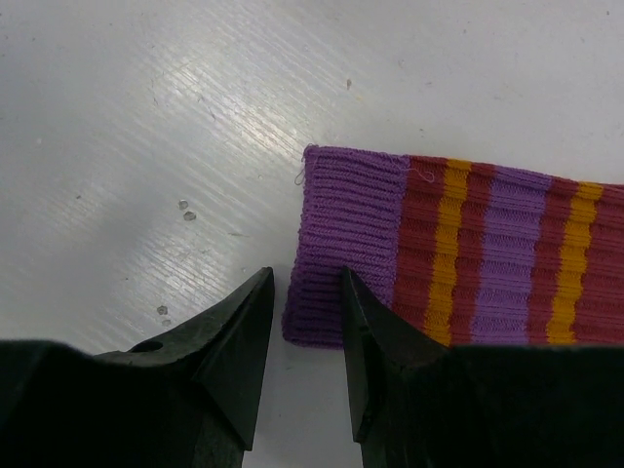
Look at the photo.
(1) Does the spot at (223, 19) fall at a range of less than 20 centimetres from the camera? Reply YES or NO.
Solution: YES
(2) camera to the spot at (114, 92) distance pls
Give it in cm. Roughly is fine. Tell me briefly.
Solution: From where the picture was taken, the spot at (114, 92) is about 15 centimetres away.
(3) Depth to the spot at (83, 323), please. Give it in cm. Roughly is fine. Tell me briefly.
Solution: The range from the camera to the spot at (83, 323) is 15 centimetres.
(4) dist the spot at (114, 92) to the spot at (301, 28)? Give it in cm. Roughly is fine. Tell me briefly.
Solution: The real-world distance between the spot at (114, 92) and the spot at (301, 28) is approximately 8 centimetres.
